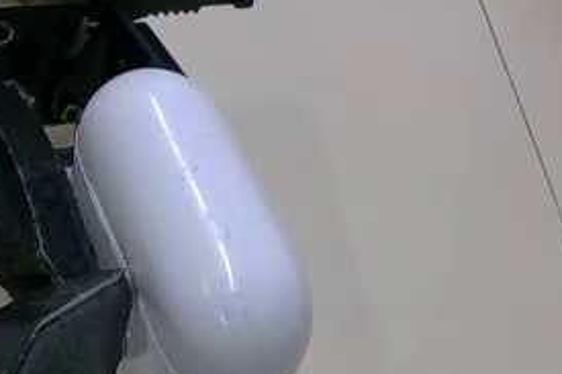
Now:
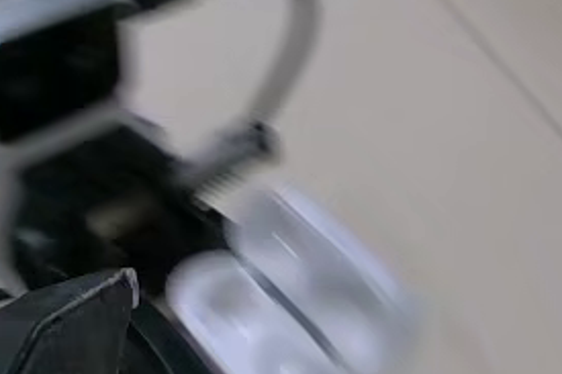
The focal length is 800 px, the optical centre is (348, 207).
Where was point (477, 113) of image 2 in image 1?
[455, 68]
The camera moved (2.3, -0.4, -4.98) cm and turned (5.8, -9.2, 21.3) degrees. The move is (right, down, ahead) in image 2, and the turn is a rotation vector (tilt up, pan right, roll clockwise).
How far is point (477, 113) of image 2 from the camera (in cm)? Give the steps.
In image 1: (455, 68)
Lens distortion: small
Corrected for the turn = (455, 68) rotated by (-5.8, 9.2, -21.3) degrees = (540, 92)
Shift in x = 540 − 477 = 63 px
Pixels from centre = 540 − 348 = 192 px
Depth = (focal length × move right − pixels from centre × move ahead) / shift = (800 × 2.3 − 192 × (-4.98)) / 63 = (1840 − (-956.16)) / 63 = 2796.16 / 63 = 44.4 cm
